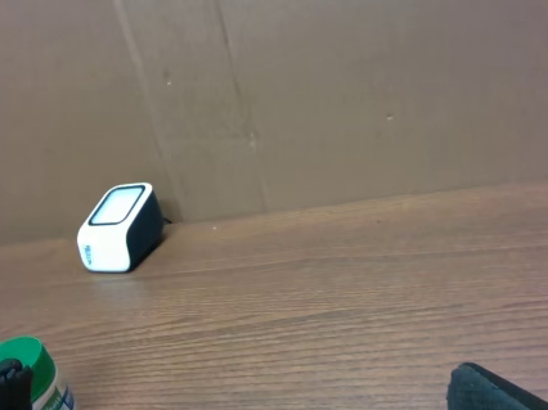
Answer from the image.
(1) How far is the green lid at pixel 23,348 from me, looking through this camera, in centimetres?
Solution: About 31.4 centimetres.
